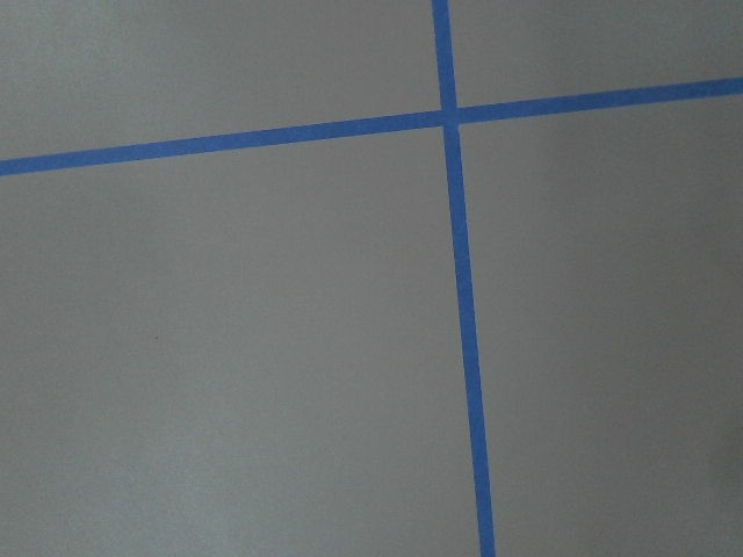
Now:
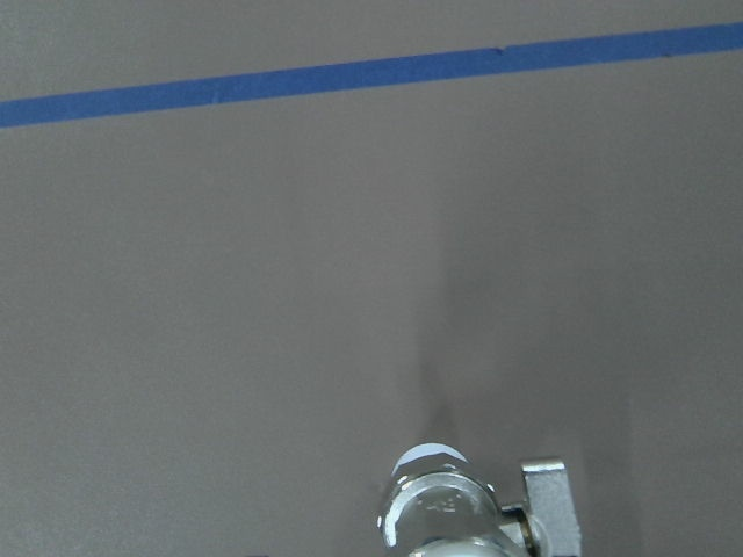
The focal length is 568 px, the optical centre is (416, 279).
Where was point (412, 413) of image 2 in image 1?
out of view
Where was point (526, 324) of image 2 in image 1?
out of view
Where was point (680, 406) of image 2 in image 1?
out of view
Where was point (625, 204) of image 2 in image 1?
out of view
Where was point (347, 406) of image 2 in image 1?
out of view
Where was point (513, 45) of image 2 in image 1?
out of view
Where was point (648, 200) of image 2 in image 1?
out of view
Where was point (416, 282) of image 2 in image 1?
out of view
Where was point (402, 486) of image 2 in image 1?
out of view
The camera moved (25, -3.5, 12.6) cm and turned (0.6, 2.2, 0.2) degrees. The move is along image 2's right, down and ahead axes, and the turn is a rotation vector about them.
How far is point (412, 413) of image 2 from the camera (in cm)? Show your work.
In image 1: out of view, so can't triangulate
Depth by eye ≈ 22.9 cm
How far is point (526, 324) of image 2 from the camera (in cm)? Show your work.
In image 1: out of view, so can't triangulate
Depth by eye ≈ 22.8 cm
